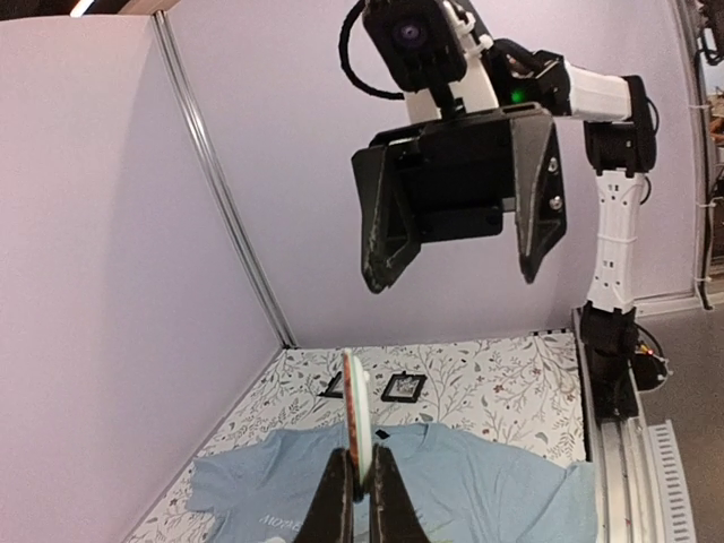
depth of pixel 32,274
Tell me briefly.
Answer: 478 mm or so.
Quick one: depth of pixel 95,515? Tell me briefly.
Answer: About 472 mm.
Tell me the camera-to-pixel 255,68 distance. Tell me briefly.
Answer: 736 mm from the camera.
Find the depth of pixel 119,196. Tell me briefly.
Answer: Around 653 mm.
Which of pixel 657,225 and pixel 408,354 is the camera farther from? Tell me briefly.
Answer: The more distant is pixel 408,354.
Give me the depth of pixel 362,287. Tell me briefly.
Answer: Roughly 888 mm from the viewpoint.
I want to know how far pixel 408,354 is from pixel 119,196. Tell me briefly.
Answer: That's roughly 680 mm.
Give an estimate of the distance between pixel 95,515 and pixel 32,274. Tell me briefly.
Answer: Looks like 433 mm.
